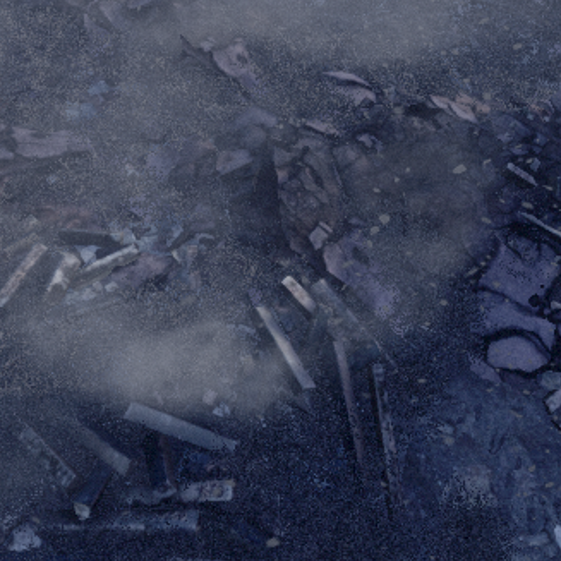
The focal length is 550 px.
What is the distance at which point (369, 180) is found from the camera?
803 cm

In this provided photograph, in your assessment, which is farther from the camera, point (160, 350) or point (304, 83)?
point (304, 83)

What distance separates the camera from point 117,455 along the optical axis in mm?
5846

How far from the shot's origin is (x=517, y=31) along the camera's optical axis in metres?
10.4

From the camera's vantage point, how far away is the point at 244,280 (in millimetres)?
7139

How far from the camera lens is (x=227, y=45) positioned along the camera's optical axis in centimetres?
925

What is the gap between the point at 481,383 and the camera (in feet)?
23.0

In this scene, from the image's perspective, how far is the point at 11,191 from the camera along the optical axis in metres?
7.52

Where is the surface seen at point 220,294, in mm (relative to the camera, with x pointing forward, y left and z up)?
(7296, 761, -125)

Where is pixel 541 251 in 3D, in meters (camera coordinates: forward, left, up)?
(7.69, -3.75, 0.45)

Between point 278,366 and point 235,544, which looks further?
point 278,366

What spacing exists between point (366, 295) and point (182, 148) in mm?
3583

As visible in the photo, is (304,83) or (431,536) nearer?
(431,536)

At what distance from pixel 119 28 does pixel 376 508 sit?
28.3ft

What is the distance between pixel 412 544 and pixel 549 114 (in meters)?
7.58

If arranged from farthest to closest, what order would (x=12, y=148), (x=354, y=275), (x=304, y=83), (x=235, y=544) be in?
(x=304, y=83), (x=12, y=148), (x=354, y=275), (x=235, y=544)

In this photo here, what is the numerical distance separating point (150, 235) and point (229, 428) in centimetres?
291

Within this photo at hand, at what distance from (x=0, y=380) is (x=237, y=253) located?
2.97 m

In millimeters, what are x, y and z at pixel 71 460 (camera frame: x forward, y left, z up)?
(6059, 2102, -1763)

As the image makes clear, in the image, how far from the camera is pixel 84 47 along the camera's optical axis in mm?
9112

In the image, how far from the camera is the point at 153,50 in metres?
9.17

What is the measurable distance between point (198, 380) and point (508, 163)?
220 inches

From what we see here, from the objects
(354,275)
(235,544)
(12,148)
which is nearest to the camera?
(235,544)
